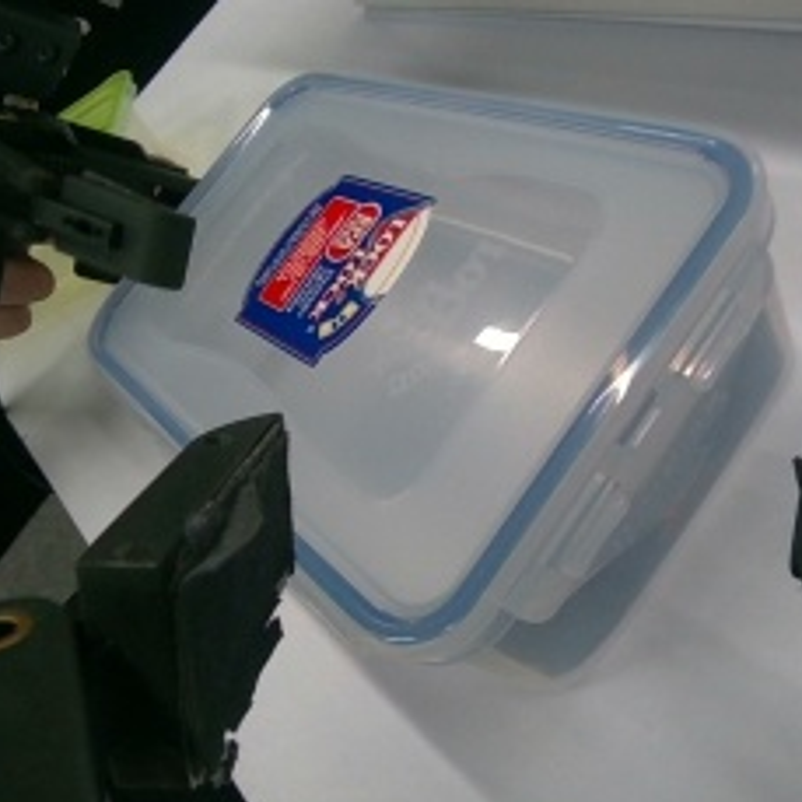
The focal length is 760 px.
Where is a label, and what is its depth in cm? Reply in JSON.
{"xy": [334, 267], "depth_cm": 19.3}
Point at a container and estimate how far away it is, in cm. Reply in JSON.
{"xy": [481, 278], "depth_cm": 16.5}
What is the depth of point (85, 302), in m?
0.411
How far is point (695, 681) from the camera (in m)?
0.173
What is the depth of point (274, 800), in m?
0.214
